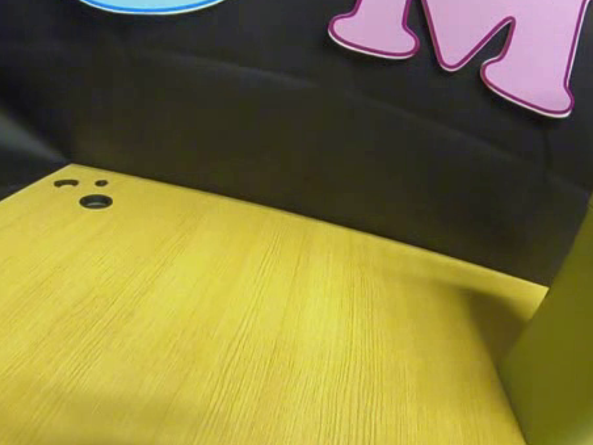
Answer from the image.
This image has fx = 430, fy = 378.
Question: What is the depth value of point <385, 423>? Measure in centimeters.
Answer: 34.4 cm.

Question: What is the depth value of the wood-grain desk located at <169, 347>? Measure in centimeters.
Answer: 36.8 cm.

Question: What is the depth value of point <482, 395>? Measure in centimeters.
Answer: 41.0 cm.

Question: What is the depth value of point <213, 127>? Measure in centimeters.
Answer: 62.4 cm.

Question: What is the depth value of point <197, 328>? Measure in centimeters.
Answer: 40.4 cm.

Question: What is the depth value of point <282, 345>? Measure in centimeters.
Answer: 41.5 cm.

